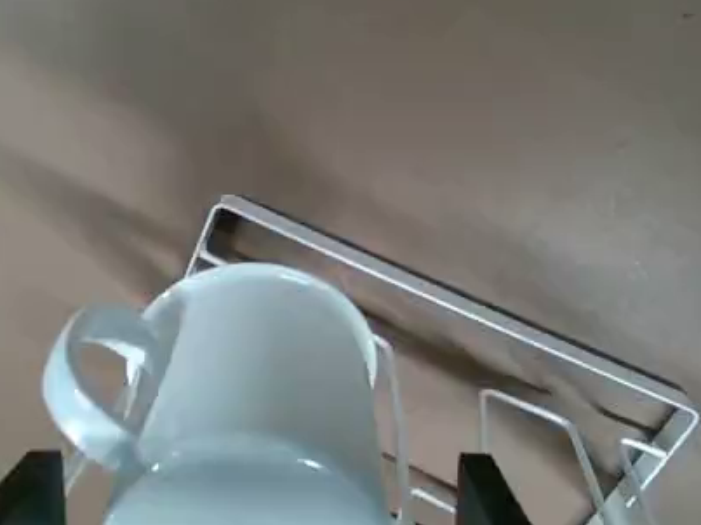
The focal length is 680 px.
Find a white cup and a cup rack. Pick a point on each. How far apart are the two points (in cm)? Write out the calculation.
White cup: at (244, 463), depth ≈ 14.7 cm
Cup rack: at (547, 339), depth ≈ 29.7 cm
Offset in the image plane ≈ 12.1 cm
Depth offset = 29.7 - 14.7 = 15.0 cm
Distance = √(offset in the image plane² + depth offset²) = √(12.1² + 15.0²) = 19.3 cm
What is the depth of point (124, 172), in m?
0.300
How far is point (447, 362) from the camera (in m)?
0.309
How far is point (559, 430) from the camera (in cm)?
31.3
